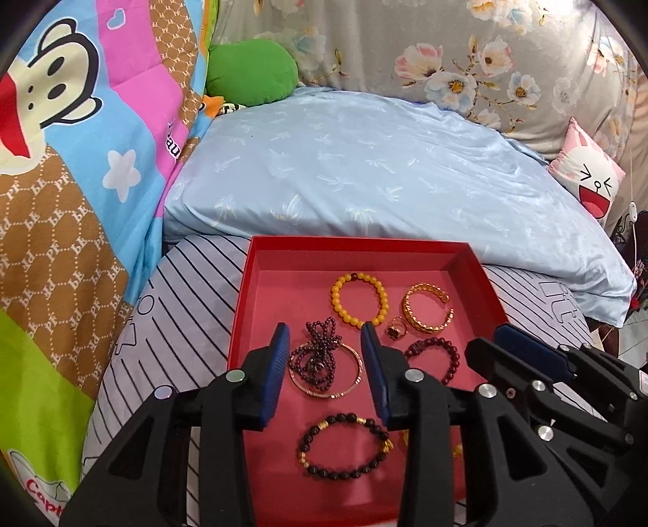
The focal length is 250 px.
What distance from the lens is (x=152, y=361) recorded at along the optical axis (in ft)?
0.589

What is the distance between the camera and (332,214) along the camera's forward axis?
0.940 ft

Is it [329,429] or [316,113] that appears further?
[316,113]

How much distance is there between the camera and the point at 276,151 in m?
0.392

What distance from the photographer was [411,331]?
0.746ft

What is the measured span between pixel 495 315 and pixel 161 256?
0.413 m

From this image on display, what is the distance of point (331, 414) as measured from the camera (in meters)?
0.171

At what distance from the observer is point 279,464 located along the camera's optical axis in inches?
5.48

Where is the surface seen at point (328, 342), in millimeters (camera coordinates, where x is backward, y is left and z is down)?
(-208, -4, 68)

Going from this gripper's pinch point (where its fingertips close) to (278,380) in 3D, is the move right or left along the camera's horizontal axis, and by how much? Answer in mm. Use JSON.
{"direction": "left", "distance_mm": 18}

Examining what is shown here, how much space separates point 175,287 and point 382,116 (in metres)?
0.699

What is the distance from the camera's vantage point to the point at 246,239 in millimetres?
297

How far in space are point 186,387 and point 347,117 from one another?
2.195ft

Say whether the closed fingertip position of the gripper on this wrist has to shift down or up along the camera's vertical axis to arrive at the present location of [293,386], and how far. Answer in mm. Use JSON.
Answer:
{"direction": "down", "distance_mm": 66}

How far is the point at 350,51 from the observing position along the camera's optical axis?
657 mm

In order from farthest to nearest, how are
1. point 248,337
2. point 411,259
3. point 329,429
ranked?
point 411,259
point 248,337
point 329,429

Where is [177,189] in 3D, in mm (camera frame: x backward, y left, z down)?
(-301, 209, -106)

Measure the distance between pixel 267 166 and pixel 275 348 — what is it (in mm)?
317

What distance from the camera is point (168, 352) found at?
0.622ft

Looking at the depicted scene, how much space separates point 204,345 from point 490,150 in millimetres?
890

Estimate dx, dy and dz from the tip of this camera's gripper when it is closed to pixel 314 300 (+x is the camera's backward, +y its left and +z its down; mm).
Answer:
(-113, 8, 2)

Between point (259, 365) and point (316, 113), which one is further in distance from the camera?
point (316, 113)

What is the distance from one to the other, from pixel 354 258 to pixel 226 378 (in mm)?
201

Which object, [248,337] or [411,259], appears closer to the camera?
[248,337]

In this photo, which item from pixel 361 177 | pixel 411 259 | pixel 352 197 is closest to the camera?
pixel 411 259

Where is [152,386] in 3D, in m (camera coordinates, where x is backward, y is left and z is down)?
(-0.164, 0.153, 0.109)

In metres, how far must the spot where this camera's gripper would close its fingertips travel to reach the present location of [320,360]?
0.083
